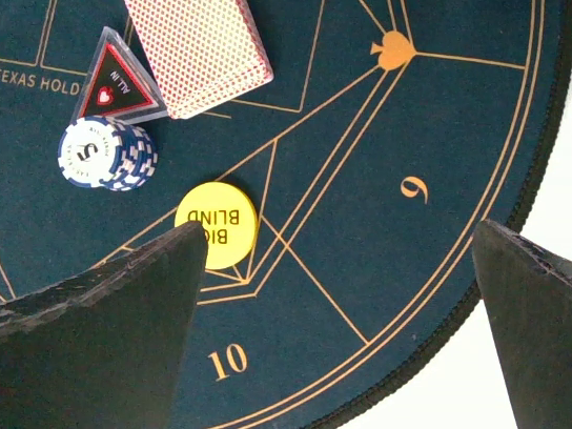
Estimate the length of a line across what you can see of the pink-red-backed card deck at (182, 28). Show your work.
True size: about 6.8 cm
Opposite edges: (142, 44), (247, 3)
Apparent size = sqrt((247 - 142)^2 + (44 - 3)^2) = 113 px
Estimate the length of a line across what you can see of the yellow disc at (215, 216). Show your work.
True size: about 5.0 cm
Opposite edges: (195, 188), (244, 256)
Apparent size = sqrt((244 - 195)^2 + (256 - 188)^2) = 84 px
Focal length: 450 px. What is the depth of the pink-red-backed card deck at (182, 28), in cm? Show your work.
Depth = focal length * true size / apparent size = 450 * 6.8 / 113 = 27.1 cm
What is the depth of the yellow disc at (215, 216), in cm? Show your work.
Depth = focal length * true size / apparent size = 450 * 5.0 / 84 = 26.8 cm
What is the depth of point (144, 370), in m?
0.104
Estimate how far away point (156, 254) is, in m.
0.112
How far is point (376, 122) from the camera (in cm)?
25.2
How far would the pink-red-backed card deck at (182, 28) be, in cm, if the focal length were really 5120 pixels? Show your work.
Depth = focal length * true size / apparent size = 5120 * 6.8 / 113 = 308.1 cm
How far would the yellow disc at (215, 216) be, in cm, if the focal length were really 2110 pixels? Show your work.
Depth = focal length * true size / apparent size = 2110 * 5.0 / 84 = 125.6 cm
